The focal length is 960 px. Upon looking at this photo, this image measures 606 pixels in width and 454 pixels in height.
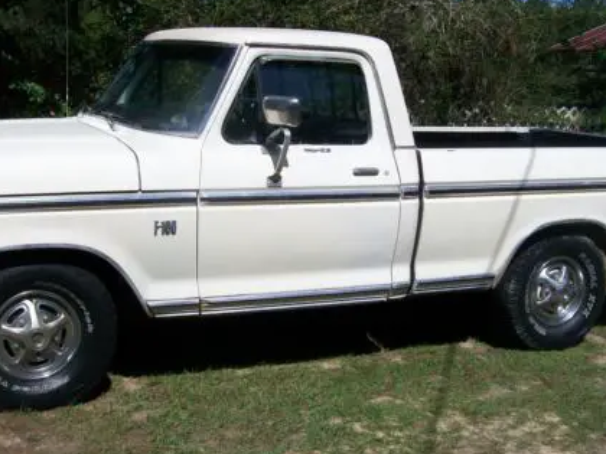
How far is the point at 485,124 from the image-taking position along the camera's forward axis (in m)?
10.4

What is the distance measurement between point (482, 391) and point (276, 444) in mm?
1480

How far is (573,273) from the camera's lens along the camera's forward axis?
646 centimetres

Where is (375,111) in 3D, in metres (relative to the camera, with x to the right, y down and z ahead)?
(0.43, -0.68, 5.65)

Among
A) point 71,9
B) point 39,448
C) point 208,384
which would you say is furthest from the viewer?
point 71,9

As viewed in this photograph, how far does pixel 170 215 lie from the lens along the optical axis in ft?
16.4

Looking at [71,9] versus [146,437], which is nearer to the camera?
[146,437]

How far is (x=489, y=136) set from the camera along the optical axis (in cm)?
788

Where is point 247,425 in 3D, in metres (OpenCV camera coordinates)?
(-0.28, 1.02, 4.98)

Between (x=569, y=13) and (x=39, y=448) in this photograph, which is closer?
(x=39, y=448)

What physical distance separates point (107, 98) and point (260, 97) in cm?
115

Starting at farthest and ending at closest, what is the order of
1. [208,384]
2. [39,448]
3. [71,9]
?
[71,9]
[208,384]
[39,448]

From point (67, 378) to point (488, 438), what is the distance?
7.19ft

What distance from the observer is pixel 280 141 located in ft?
17.0

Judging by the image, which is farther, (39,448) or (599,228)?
(599,228)

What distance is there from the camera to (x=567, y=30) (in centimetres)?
1071

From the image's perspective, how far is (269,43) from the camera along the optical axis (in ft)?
17.6

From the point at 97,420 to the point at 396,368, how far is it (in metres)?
1.92

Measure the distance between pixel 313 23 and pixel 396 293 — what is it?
462cm

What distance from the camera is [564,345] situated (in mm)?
6462

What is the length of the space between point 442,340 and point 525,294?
0.72m

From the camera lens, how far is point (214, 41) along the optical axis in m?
5.49

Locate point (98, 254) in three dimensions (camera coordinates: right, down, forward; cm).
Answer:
(-103, 14, 488)
